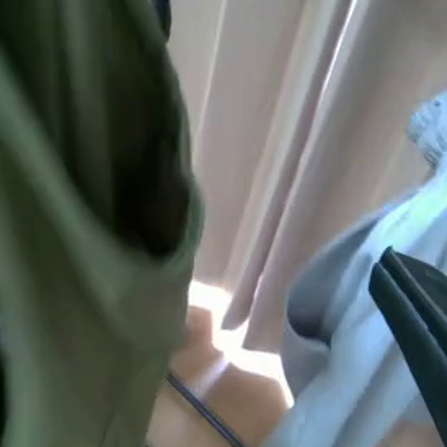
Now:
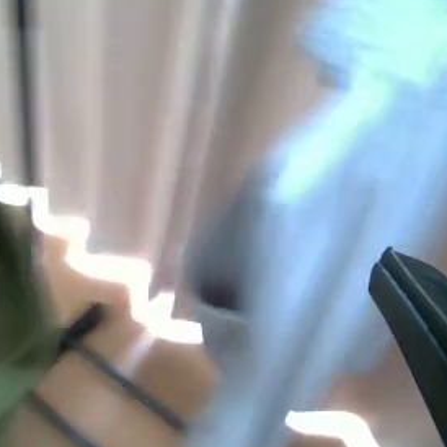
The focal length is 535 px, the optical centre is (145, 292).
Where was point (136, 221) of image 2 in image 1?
[226, 251]
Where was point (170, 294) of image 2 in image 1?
[246, 325]
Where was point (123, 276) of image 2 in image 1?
[207, 302]
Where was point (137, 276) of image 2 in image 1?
[218, 304]
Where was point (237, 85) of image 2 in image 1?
[341, 137]
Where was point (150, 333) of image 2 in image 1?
[226, 359]
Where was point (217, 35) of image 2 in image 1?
[328, 90]
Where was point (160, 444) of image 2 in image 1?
out of view
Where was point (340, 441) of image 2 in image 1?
out of view
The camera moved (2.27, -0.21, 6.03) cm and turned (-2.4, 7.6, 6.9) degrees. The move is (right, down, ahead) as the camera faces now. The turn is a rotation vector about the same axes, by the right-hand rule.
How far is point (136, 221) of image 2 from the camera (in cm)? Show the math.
In image 1: (226, 251)
Lens distortion: small
Without the rotation = (226, 251) rotated by (2.4, -7.6, -6.9) degrees = (148, 224)
Disparity in x = 148 − 136 = 12 px
Pixels from centre = 148 − 145 = 3 px
Depth = (focal length × move right − pixels from centre × move ahead) / disparity = (535 × 2.27 − 3 × 6.03) / 12 = (1214.45 − 18.09) / 12 = 1196.36 / 12 = 99.7 cm
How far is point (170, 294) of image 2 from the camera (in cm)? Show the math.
In image 1: (246, 325)
Lens distortion: small
Without the rotation = (246, 325) rotated by (2.4, -7.6, -6.9) degrees = (176, 294)
Disparity in x = 176 − 170 = 6 px, too small to triangulate
Depth ≈ 107.6 cm
